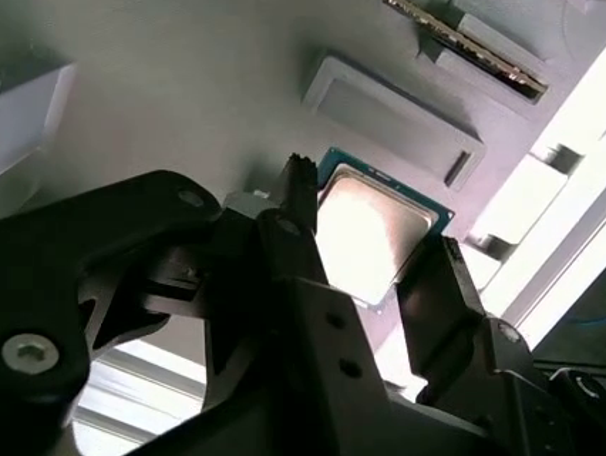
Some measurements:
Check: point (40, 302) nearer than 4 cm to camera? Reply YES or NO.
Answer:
NO
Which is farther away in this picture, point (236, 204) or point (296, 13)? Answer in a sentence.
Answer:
Comparing point (236, 204) with point (296, 13), the object at greater depth is point (296, 13).
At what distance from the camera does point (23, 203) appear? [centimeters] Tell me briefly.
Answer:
The distance between the lens and point (23, 203) is 20.4 cm.
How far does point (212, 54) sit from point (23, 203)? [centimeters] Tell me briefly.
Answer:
Point (23, 203) and point (212, 54) sit about 8.8 cm from each other.
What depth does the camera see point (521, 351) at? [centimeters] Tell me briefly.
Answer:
Point (521, 351) appears at a camera distance of 11.3 cm.
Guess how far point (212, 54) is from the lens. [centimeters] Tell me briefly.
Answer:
The camera depth at point (212, 54) is 17.9 cm.
